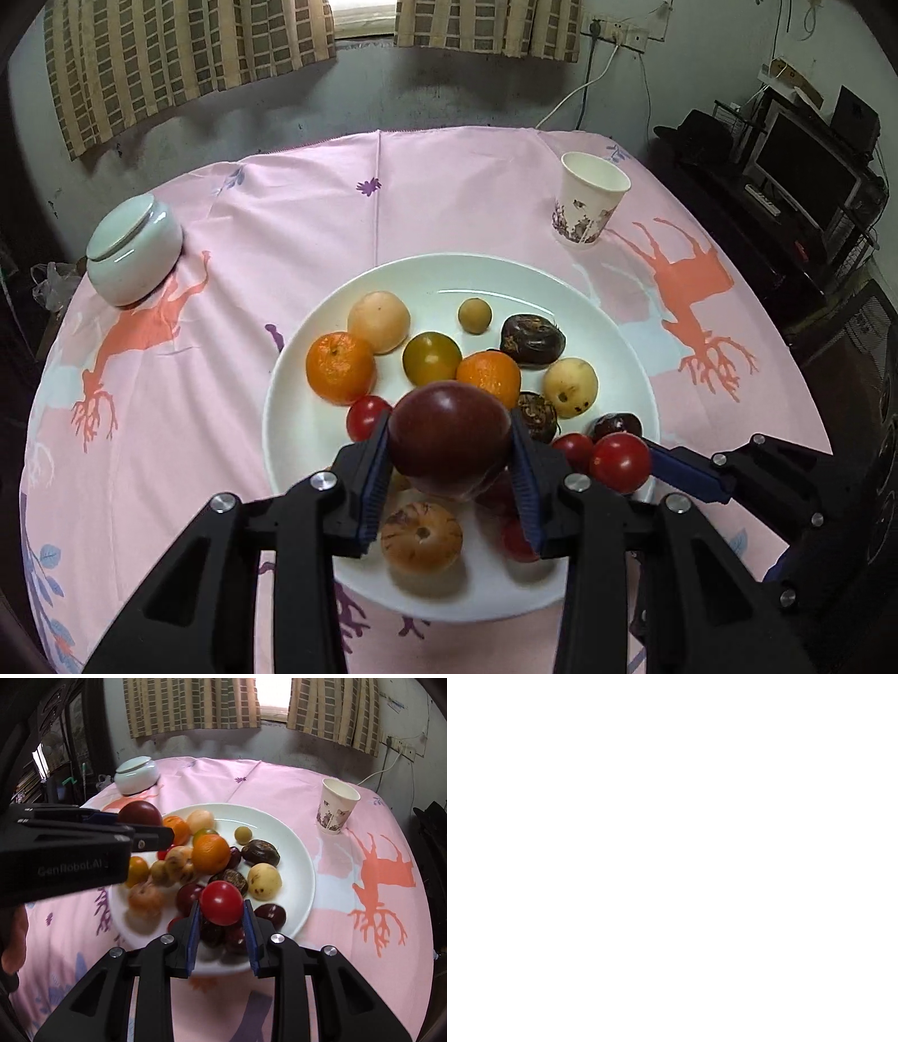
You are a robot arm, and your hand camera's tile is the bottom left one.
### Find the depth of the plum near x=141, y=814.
11.6 cm

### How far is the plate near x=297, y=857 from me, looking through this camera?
21.5 cm

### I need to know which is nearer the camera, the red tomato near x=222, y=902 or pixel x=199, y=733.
the red tomato near x=222, y=902

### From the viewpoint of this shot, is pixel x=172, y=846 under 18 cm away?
no

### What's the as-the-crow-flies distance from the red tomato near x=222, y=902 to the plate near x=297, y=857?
14.7 cm

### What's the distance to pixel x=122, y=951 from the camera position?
6.3 cm

